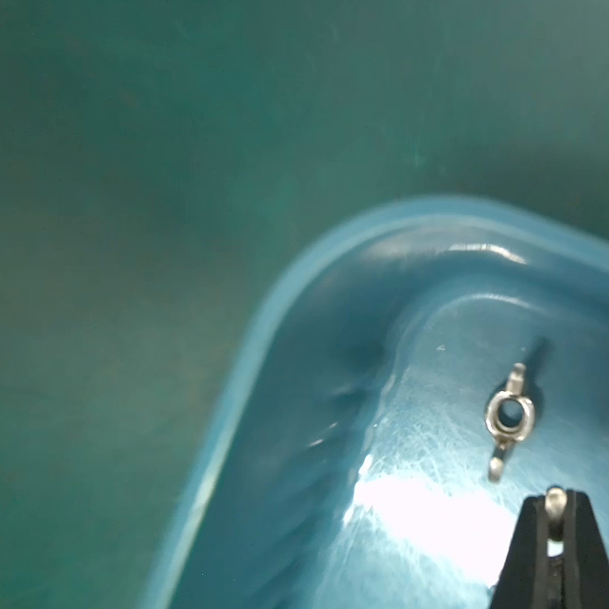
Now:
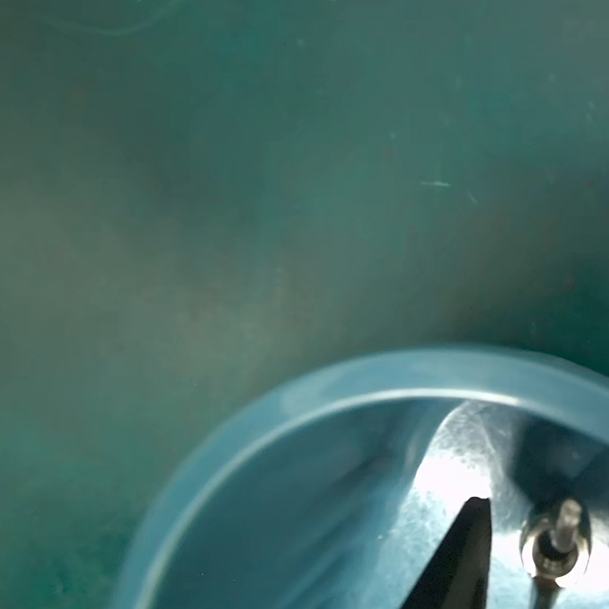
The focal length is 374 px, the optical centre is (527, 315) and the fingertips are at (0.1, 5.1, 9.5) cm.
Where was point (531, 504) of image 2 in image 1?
[492, 389]
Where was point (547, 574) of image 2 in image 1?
[504, 433]
